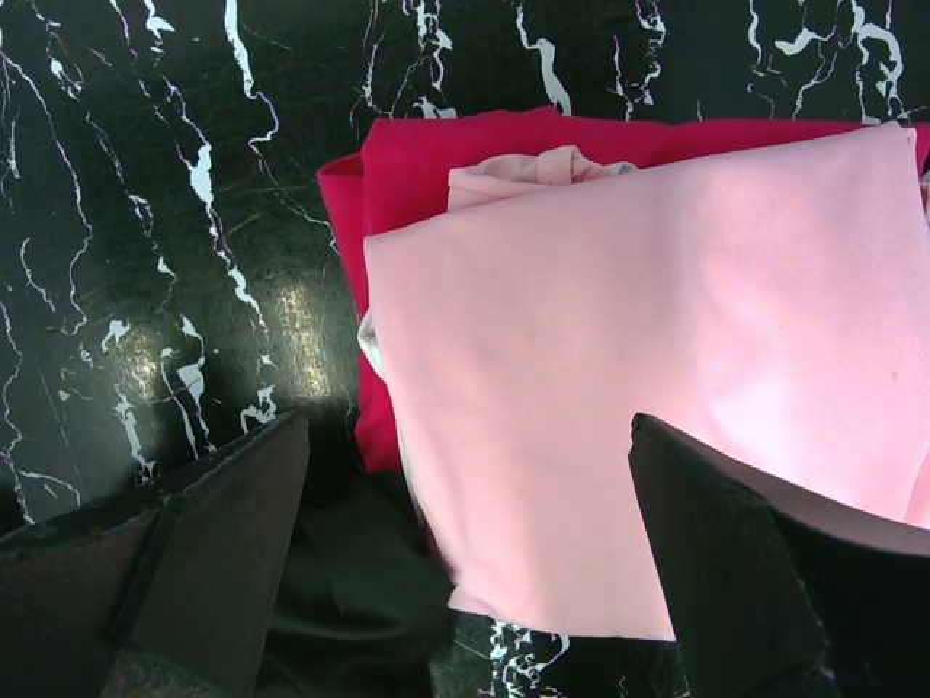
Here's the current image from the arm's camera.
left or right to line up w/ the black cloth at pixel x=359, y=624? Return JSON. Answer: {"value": "left"}
